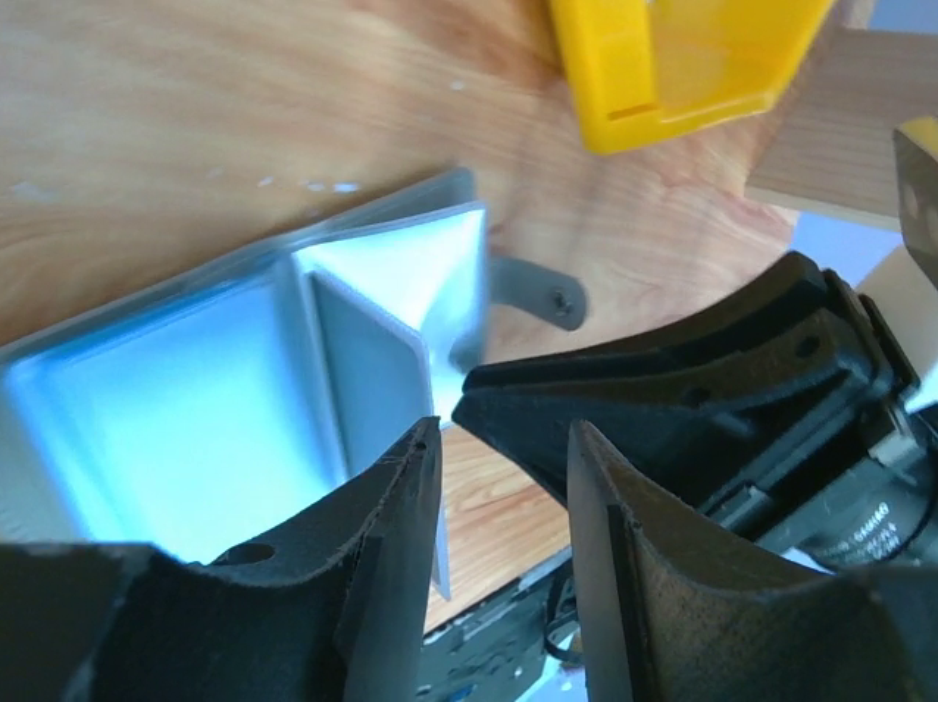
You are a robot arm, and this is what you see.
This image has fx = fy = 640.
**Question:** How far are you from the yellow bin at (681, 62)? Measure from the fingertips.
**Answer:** about 7 inches

